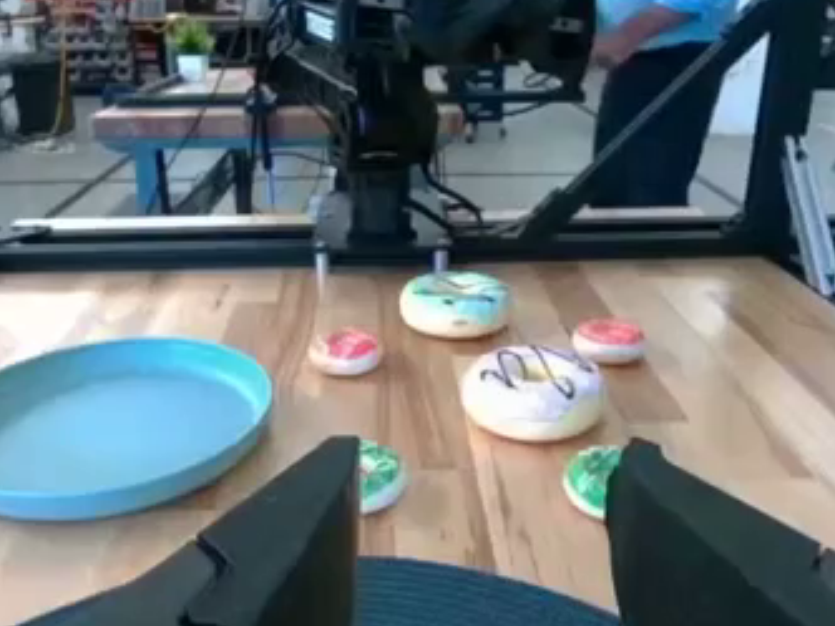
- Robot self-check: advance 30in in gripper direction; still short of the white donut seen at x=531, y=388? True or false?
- false
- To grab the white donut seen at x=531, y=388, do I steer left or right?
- right
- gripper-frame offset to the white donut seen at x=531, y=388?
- right by 2.0in / down by 5.0in / forward by 13.0in
